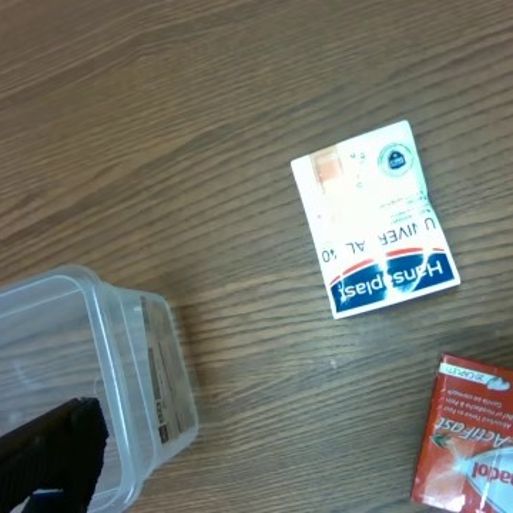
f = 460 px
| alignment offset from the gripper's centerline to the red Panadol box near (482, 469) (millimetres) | right 92; down 148 |
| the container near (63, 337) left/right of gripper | left |
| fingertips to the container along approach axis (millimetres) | 227 |
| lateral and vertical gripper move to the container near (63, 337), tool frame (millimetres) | left 200; down 137 |
